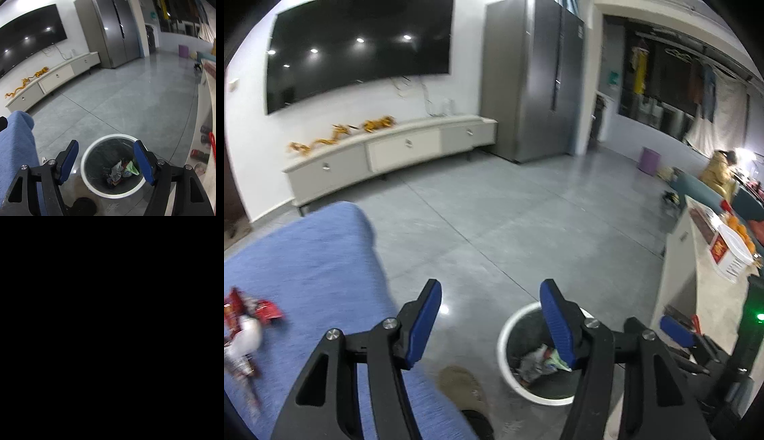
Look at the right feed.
### What distance is the grey cabinet @ [528, 84] from the camera at? (in metres)
about 1.39 m

### how far is the bin @ [504, 338] from the grey cabinet @ [528, 84] in real life
(in metres)
about 1.75 m

### Is the point at [616, 154] out past 2 m from the camera? Write 1 for yes and 0 for no.
1

### what is distance between the point at [616, 154] and the TV cabinet @ [386, 152]
(in metres)
about 3.38 m

### Which is at less depth: the TV cabinet @ [386, 152] or the bin @ [504, 338]?
the bin

